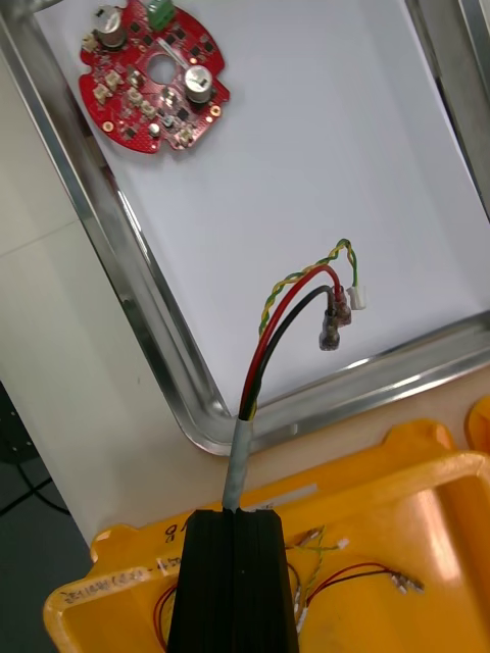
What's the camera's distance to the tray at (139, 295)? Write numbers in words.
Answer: twenty-six centimetres
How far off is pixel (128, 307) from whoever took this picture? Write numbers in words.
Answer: twenty-six centimetres
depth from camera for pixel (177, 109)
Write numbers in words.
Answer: twenty-five centimetres
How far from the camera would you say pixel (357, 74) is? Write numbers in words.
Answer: twenty-five centimetres
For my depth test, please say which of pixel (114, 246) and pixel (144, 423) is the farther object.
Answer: pixel (144, 423)
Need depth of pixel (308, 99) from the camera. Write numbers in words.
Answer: twenty-six centimetres
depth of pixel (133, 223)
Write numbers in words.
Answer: twenty-eight centimetres
